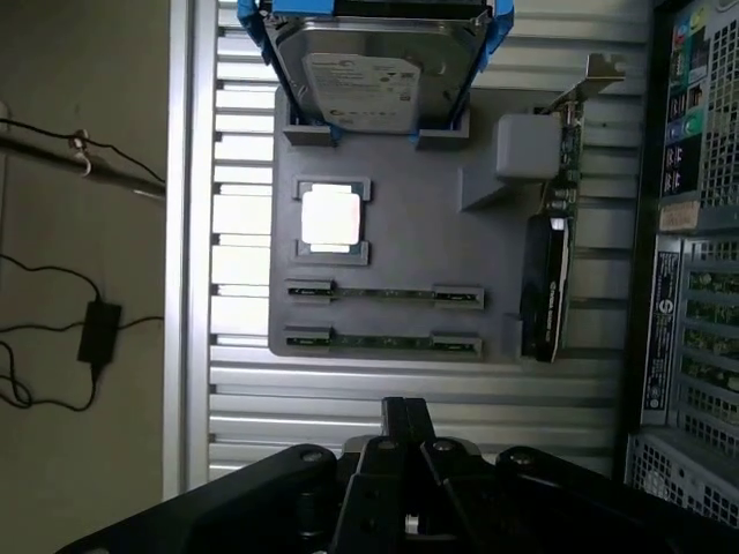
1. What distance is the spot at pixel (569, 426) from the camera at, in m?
0.354 m
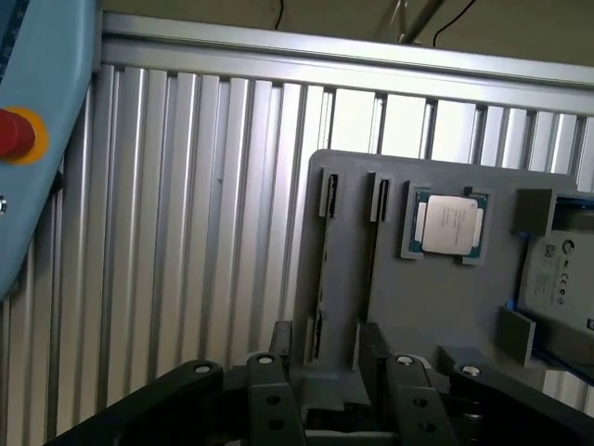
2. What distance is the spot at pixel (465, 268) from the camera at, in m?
0.283 m
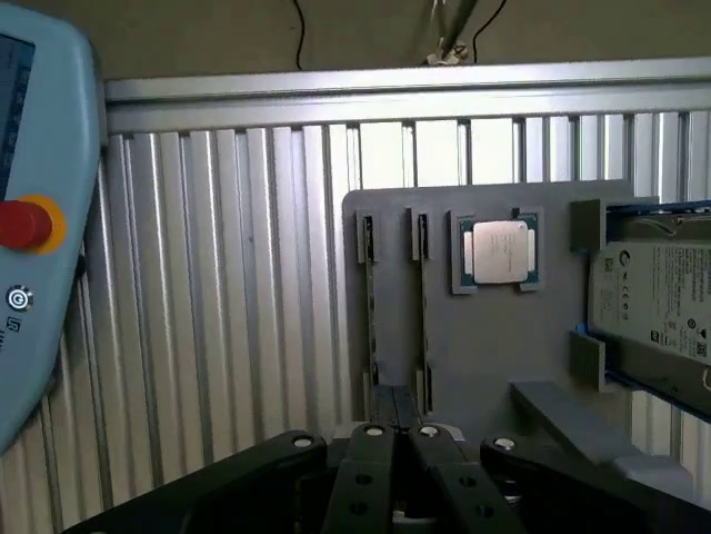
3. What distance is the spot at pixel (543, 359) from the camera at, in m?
0.318 m
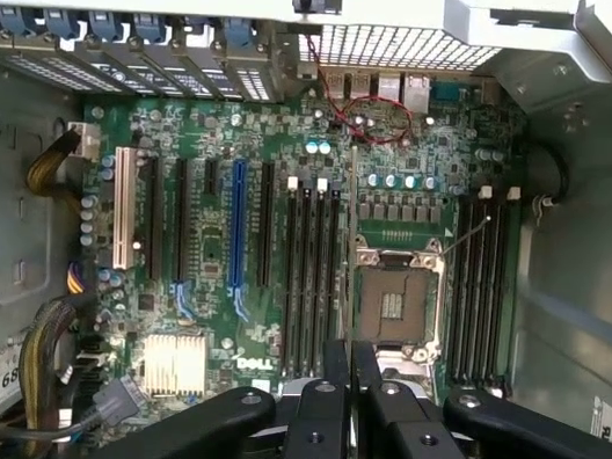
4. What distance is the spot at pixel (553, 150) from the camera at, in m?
0.296 m
